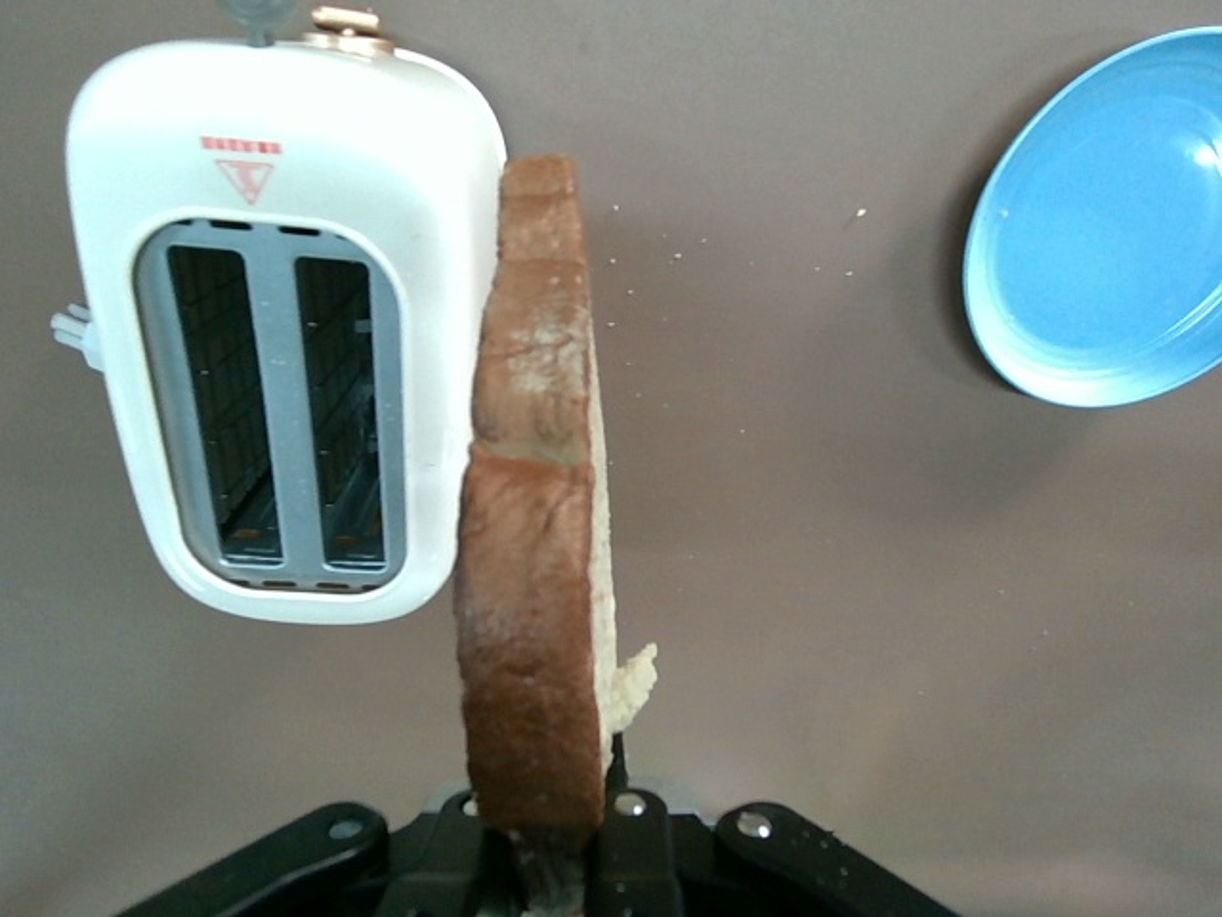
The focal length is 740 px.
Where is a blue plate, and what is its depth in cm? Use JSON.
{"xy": [1108, 249], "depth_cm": 41.8}
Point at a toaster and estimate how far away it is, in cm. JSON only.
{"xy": [268, 323], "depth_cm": 25.7}
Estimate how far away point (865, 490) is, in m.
0.49
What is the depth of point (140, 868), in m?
0.63
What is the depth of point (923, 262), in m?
0.42
